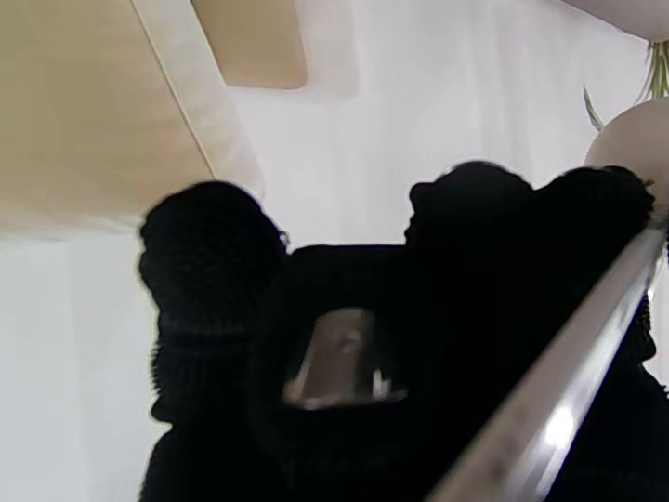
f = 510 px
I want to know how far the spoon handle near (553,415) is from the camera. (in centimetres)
Around 5.2 cm.
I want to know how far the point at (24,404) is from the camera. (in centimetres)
Around 29.4 cm.
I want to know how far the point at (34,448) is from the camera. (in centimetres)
Around 29.6 cm.
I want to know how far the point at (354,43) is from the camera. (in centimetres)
Around 41.9 cm.
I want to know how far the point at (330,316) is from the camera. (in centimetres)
Around 6.4 cm.
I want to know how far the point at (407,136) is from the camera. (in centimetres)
Around 45.2 cm.
